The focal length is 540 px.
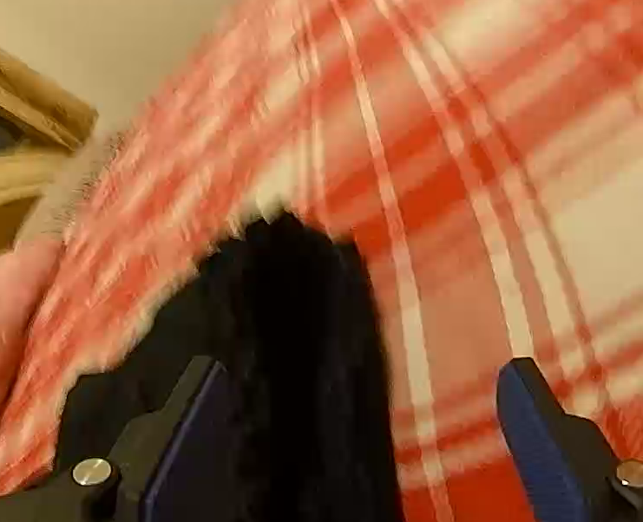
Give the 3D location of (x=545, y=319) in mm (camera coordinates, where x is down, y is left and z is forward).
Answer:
(19, -69, 154)

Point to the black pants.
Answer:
(302,412)

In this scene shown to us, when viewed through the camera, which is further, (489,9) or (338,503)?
(489,9)

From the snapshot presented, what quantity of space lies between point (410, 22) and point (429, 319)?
9.94 inches

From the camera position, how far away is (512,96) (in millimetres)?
219

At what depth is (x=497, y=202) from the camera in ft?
0.64

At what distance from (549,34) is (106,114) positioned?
213.2cm

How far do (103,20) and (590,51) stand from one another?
2.14 meters

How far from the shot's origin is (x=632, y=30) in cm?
17.8

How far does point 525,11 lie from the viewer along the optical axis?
0.810 ft

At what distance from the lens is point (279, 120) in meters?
0.45

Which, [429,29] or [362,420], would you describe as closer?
[362,420]

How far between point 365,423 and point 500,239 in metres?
0.08

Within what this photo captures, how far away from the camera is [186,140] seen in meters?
0.74

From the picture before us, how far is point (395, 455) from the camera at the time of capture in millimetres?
170

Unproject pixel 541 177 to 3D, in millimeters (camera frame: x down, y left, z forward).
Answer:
(-30, -80, 183)

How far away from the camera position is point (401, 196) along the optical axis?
0.24m

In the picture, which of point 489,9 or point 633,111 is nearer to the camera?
point 633,111
